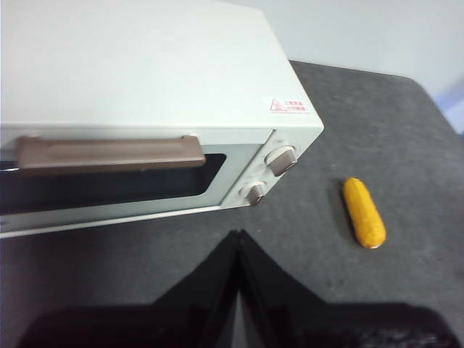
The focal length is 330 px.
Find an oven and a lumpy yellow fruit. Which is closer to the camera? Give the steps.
Oven: pixel (144, 108), depth: about 27.4 cm
Lumpy yellow fruit: pixel (364, 213), depth: about 54.9 cm
Comparison: 27.4 < 54.9
Closer to the camera: oven
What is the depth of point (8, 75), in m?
0.242
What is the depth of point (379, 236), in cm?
52.7
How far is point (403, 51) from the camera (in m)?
0.897
